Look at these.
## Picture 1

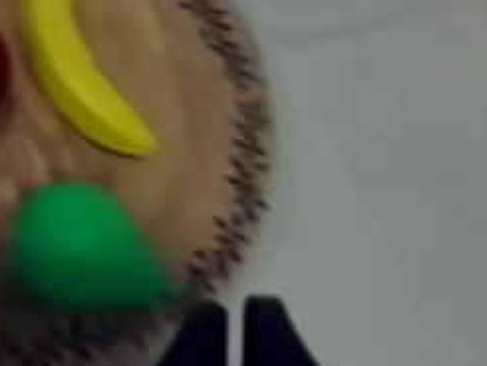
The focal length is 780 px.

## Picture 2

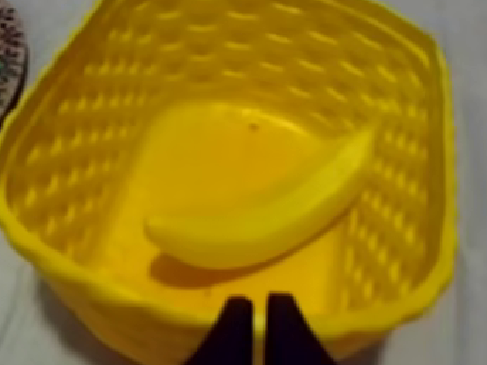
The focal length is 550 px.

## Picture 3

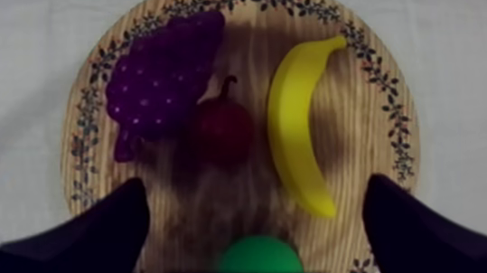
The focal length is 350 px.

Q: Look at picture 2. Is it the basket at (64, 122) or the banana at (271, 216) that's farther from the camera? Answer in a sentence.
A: Between the banana at (271, 216) and the basket at (64, 122), the one that lies farther from the camera is the banana.
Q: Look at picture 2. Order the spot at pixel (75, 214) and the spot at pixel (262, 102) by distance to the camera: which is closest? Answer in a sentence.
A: The spot at pixel (75, 214) and the spot at pixel (262, 102) differ in depth, and the closer of them is the spot at pixel (75, 214).
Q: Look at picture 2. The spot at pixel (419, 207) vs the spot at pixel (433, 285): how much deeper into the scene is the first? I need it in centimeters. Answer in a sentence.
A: From the camera, the spot at pixel (419, 207) is more distant than the spot at pixel (433, 285) by 6.2 cm.
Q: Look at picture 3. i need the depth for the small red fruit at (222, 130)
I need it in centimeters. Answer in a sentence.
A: The camera sees the small red fruit at (222, 130) at a depth of 23.7 cm.
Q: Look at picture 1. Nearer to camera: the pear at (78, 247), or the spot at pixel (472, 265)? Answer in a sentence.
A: The nearer to the camera, of the pear at (78, 247) and the spot at pixel (472, 265), is the pear at (78, 247).
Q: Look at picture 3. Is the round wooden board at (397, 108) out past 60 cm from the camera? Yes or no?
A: No.
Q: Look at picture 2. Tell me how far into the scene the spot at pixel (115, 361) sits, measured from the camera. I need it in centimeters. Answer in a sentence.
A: In camera coordinates, the spot at pixel (115, 361) has a depth of 25.1 cm.
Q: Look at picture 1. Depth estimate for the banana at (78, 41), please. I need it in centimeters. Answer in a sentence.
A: The camera's distance to the banana at (78, 41) comes out to 41.7 cm.
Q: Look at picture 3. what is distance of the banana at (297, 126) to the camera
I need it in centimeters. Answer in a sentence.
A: Relative to the camera, the banana at (297, 126) sits at a depth of 25.1 cm.
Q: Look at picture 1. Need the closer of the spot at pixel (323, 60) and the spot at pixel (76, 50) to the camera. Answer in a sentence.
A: Of the spot at pixel (76, 50) and the spot at pixel (323, 60), the one nearer the lens is the spot at pixel (76, 50).
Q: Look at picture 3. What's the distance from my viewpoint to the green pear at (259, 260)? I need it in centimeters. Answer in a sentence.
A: In camera coordinates, the green pear at (259, 260) has a depth of 23.2 cm.
